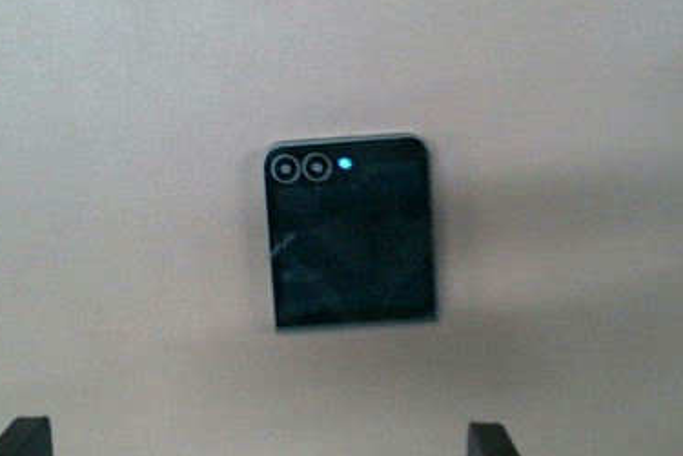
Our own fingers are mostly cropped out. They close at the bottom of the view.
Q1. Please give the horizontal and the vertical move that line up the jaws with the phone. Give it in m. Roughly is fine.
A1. 0.03 right, 0.03 up

